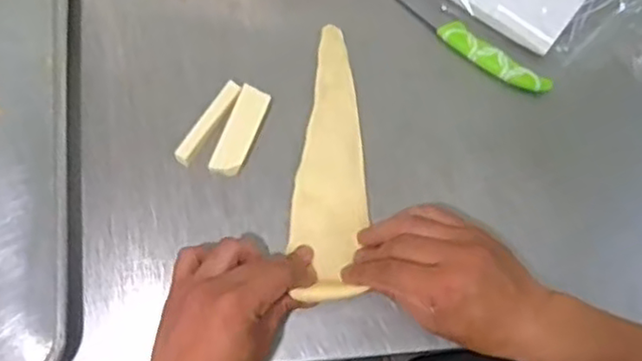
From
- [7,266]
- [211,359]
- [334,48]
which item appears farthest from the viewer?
[334,48]

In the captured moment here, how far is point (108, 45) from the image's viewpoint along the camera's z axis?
1.929 feet

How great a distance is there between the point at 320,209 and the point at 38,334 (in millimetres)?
236

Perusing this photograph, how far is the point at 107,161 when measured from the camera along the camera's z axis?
1.812ft

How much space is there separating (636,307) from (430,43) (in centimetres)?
27.1

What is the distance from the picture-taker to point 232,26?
592 millimetres

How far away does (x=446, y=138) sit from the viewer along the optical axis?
56.9 centimetres

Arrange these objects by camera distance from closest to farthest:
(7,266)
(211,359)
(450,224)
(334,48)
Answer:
(211,359)
(450,224)
(7,266)
(334,48)

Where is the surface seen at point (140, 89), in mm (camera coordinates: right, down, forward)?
(-150, -75, 571)

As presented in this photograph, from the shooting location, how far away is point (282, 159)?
55.5 cm

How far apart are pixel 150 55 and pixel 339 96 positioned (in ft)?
0.535

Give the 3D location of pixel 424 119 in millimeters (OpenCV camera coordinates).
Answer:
(86, -50, 572)

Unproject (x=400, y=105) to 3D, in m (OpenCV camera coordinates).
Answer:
(0.066, -0.063, 0.574)

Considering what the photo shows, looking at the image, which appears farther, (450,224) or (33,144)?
(33,144)

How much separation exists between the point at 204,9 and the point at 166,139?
12.1 centimetres

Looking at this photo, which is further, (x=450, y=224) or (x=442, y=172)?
(x=442, y=172)

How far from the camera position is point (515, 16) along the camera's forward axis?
58.3 centimetres

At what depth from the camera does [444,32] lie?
589 mm

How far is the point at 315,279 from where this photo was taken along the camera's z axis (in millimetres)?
512

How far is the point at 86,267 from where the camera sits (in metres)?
0.525

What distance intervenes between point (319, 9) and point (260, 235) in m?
0.204

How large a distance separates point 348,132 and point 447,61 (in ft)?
0.347

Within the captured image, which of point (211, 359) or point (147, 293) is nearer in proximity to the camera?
point (211, 359)
